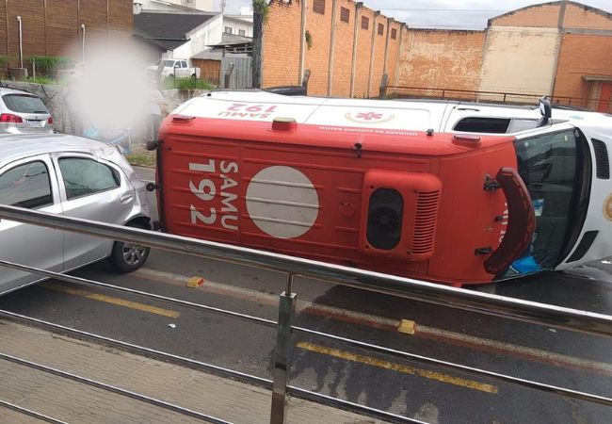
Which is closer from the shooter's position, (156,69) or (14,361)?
(14,361)

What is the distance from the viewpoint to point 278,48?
758 inches

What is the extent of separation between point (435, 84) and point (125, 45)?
20.3 m

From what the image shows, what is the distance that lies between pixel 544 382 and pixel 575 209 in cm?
221

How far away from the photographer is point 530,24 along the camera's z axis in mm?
33656

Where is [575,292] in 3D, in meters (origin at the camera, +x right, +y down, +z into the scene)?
(3.18, 0.95, 6.26)

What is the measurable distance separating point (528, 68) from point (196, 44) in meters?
24.6

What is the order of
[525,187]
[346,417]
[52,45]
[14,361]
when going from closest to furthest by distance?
[14,361] → [346,417] → [525,187] → [52,45]

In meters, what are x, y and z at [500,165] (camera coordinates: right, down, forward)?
(1.92, -0.46, 5.24)

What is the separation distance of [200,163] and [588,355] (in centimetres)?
442

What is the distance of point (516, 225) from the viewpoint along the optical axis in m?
5.20

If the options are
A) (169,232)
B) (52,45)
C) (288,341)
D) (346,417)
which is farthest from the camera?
(52,45)

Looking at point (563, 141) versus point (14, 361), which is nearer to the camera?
point (14, 361)

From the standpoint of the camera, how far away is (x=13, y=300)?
511cm

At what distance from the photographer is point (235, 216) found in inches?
240

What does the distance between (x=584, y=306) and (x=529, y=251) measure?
2.92 feet

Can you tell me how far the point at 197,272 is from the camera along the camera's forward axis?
20.7ft

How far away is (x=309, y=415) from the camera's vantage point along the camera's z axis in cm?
330

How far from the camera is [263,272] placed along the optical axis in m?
6.34

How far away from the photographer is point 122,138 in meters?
14.0

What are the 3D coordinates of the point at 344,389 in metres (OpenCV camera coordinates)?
(0.29, 1.34, 4.00)

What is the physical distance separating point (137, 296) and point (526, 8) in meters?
37.3

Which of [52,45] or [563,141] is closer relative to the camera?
[563,141]
